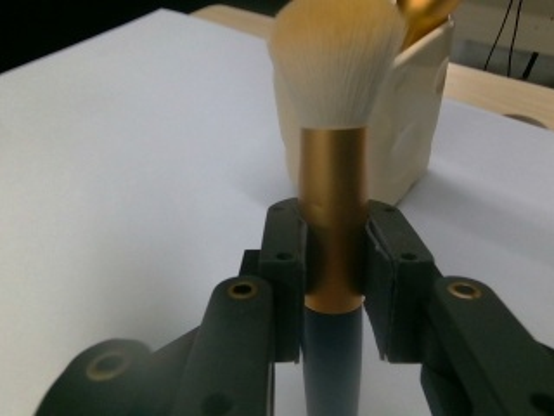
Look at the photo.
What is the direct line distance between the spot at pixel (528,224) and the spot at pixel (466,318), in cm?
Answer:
21.3 cm.
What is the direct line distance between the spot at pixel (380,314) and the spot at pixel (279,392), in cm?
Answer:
12.7 cm.
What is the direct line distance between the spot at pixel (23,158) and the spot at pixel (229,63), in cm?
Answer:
23.0 cm.
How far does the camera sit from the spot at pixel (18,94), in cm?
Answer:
45.3 cm.
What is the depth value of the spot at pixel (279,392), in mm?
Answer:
179 mm.
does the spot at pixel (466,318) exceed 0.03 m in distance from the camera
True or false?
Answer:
True.
